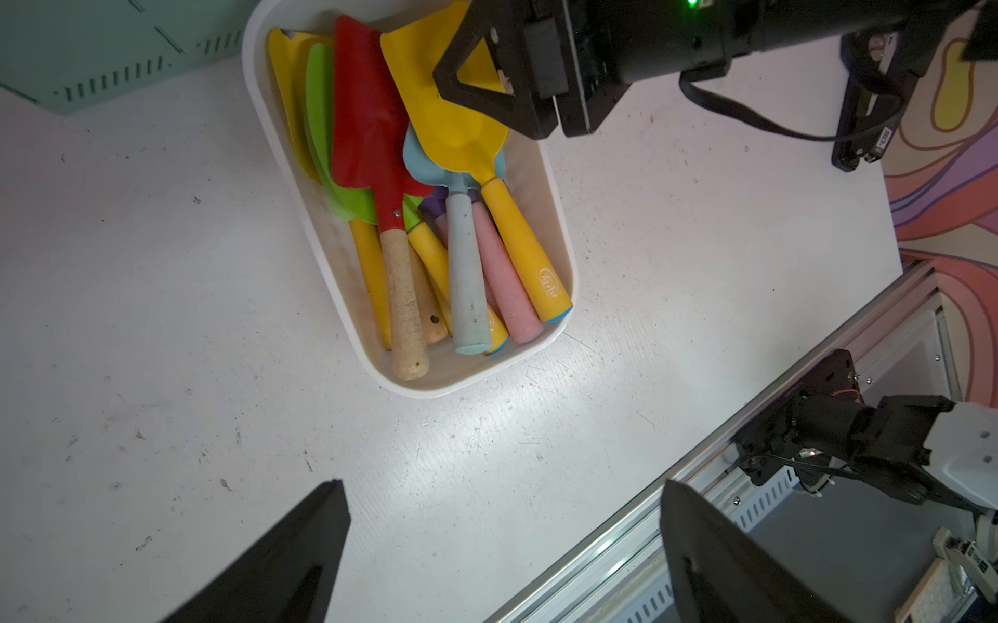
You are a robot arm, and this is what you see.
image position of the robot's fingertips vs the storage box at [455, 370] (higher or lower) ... lower
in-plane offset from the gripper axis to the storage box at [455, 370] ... 3 cm to the left, 6 cm down
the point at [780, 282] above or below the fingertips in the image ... above
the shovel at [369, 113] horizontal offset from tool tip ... 8 cm to the left
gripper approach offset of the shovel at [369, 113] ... 18 cm
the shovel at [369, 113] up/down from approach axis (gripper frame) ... 9 cm up
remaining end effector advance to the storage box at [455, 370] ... 14 cm
